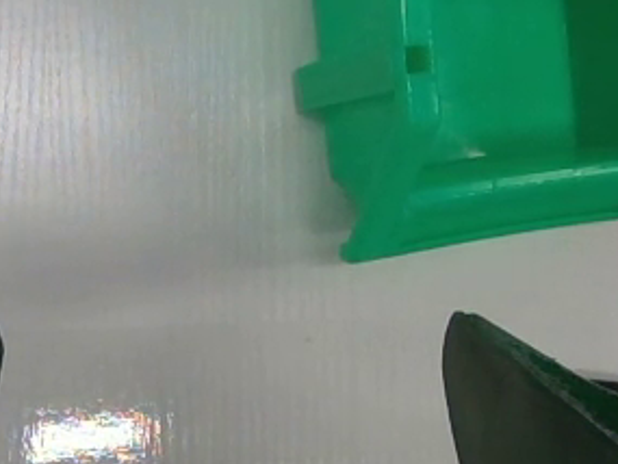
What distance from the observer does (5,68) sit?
25.2 cm

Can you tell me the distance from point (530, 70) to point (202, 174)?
128mm

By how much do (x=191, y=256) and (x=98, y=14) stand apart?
83mm

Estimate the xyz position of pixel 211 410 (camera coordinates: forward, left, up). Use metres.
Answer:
(0.281, 0.033, -0.059)

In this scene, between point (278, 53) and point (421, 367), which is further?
point (421, 367)

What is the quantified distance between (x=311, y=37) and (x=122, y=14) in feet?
0.209

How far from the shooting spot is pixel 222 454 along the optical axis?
283 millimetres

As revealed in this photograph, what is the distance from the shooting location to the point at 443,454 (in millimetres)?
313

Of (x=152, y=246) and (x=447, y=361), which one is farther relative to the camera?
(x=152, y=246)

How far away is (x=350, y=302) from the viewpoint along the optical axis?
297 millimetres

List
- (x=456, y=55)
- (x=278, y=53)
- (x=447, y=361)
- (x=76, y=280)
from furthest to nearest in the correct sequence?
(x=456, y=55) > (x=278, y=53) > (x=76, y=280) > (x=447, y=361)

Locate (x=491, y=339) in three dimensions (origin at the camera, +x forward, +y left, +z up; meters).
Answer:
(0.126, -0.026, -0.016)

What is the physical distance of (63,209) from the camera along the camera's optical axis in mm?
261

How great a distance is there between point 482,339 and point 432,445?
195 mm

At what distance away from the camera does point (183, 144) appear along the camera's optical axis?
0.897 ft

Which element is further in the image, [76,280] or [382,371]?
[382,371]

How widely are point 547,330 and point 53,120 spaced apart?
19.6cm

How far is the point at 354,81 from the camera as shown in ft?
0.807

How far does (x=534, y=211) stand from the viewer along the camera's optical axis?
0.921 ft

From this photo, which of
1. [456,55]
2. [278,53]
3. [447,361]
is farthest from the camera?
[456,55]

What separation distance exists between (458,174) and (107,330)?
121 mm

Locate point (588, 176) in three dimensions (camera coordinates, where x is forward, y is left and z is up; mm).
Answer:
(282, -90, 18)

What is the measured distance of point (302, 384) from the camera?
0.292 m
